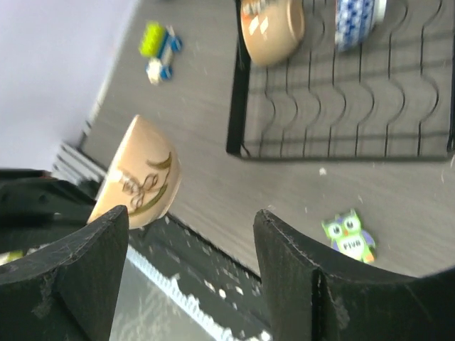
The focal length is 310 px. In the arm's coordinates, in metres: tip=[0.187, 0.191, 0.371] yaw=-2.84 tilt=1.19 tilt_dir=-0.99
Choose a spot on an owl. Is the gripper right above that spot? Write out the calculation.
Owl: pixel (352, 241)
Where the gripper would land: (336, 234)
Gap right in the picture ~ 0.022 m
Gap up in the picture ~ -0.010 m
Picture right, in the arm's axes = (cos(yaw), sin(yaw)) = (cos(-2.84), sin(-2.84)) = (-0.955, -0.297)
Picture up, in the arm's axes = (-sin(yaw), cos(yaw)) = (0.297, -0.955)
Move = gap right * picture right + gap up * picture up = 0.022 * (-0.955, -0.297) + (-0.010) * (0.297, -0.955) = (-0.024, 0.003) m
New position = tip + move = (0.187, 0.191) + (-0.024, 0.003) = (0.163, 0.194) m
Distance to move = sqrt((-0.024)**2 + 0.003**2) = 0.024 m
Lined up (within 0.02 m)? 0.024 >= 0.02, so no
